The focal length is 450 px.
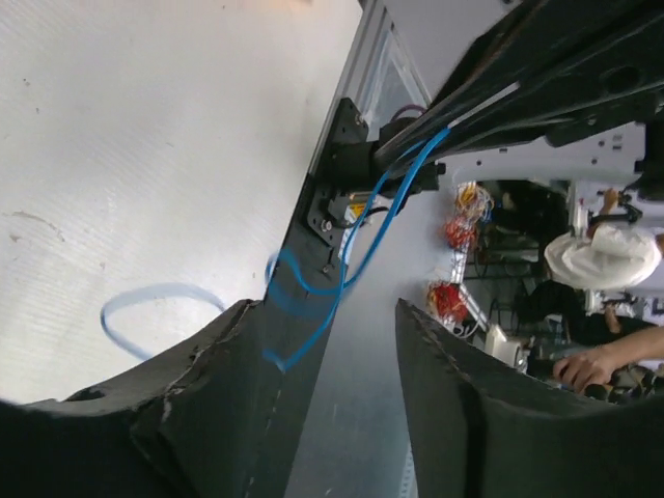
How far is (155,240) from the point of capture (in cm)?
36.3

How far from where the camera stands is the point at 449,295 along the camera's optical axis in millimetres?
818

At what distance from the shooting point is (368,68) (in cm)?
65.2

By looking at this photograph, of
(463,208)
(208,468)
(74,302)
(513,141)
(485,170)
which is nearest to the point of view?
(208,468)

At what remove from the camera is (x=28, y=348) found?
286 millimetres

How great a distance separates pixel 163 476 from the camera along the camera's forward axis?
6.2 cm

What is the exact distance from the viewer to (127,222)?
0.343 meters

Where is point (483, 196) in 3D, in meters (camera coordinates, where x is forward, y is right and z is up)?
(0.962, 0.325, 0.112)

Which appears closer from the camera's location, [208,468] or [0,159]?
[208,468]

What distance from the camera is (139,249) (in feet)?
1.154

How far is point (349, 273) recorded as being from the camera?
24.21 inches

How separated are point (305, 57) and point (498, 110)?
0.420 meters

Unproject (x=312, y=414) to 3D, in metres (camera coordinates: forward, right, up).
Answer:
(0.547, -0.024, -0.202)

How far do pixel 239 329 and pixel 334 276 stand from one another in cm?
47.5

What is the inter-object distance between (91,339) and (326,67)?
1.357 ft

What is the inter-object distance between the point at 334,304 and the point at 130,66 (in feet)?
1.168

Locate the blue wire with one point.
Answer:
[394,210]

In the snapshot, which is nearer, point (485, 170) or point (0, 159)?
point (0, 159)
